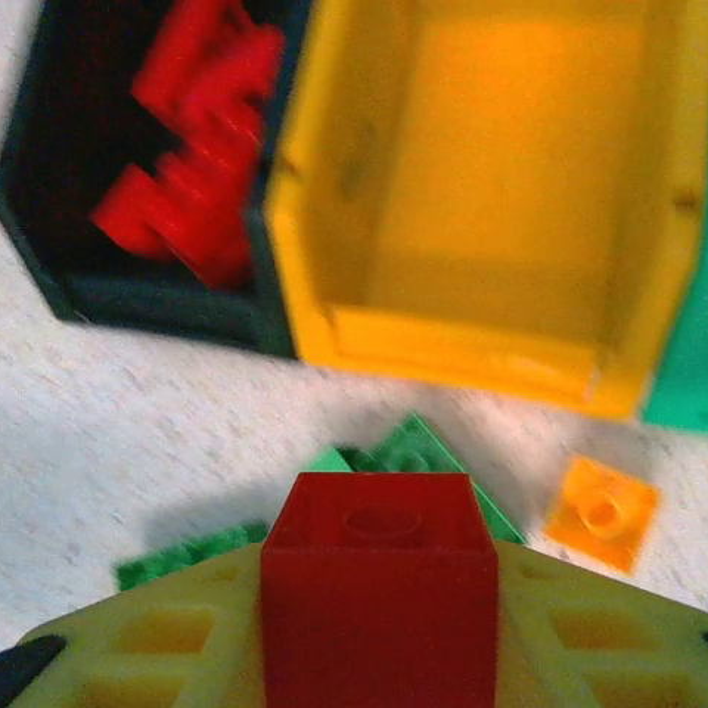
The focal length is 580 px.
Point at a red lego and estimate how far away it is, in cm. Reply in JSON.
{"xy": [379, 568], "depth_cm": 7.4}
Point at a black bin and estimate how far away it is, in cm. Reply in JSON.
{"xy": [162, 317], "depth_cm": 23.6}
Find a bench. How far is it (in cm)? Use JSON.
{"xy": [30, 487], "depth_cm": 28.5}
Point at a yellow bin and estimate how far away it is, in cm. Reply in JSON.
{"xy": [457, 362], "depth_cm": 20.1}
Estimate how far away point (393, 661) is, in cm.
7.6
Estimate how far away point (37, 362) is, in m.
0.29
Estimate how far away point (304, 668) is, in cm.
7.6
